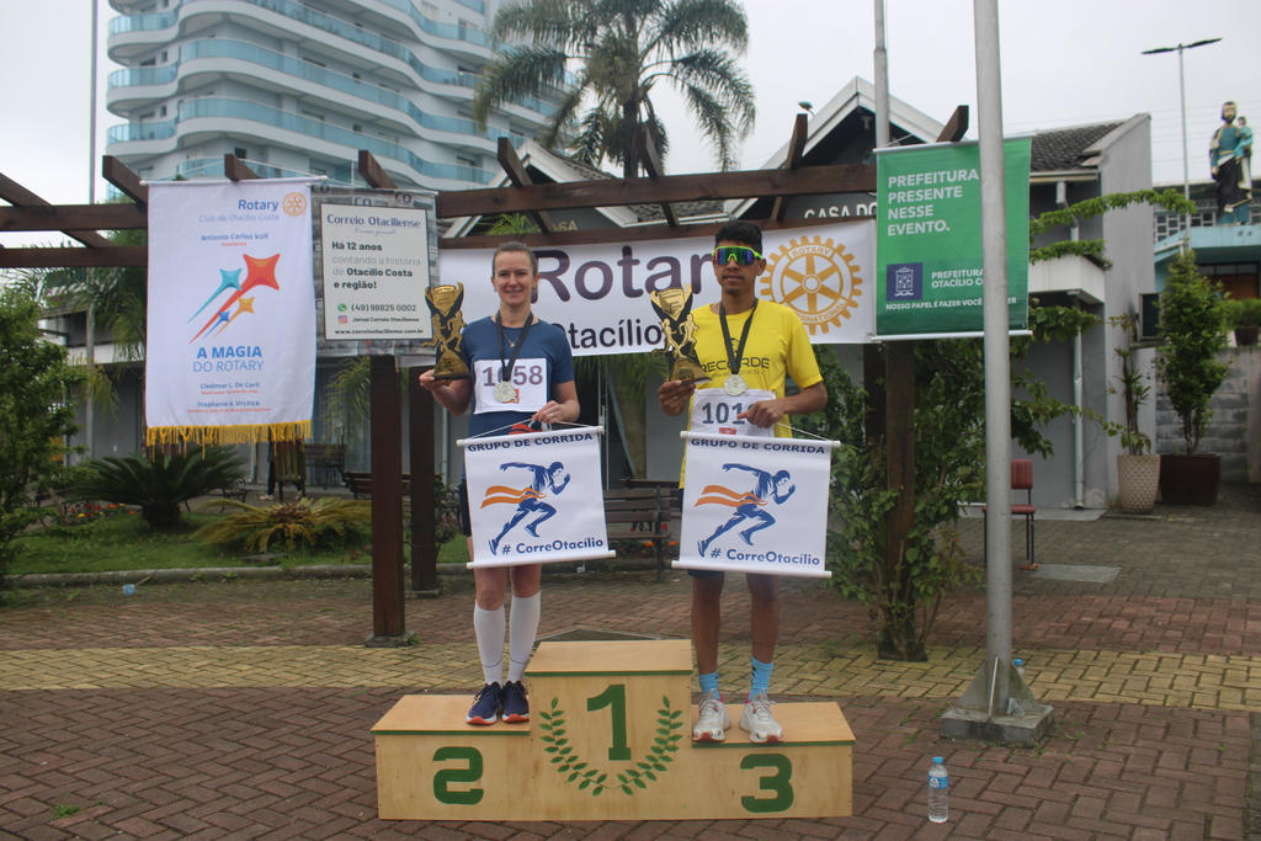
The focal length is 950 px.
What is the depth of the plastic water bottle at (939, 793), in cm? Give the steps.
Endpoints: (938, 756), (937, 823)
Real size ≈ 25.1 cm
Apparent size = √((938 - 937)² + (823 - 756)²) = 67 px
Depth = focal length × real size / apparent size = 950 × 25.1 / 67 = 355.9 cm
